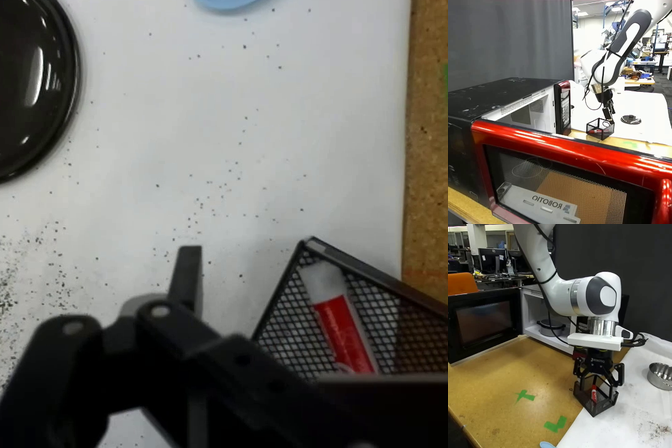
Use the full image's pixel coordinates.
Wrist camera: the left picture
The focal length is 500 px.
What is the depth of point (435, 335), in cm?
21.2
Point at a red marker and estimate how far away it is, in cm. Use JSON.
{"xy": [345, 332], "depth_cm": 21.6}
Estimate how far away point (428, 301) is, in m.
0.219
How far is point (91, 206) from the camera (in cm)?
26.6
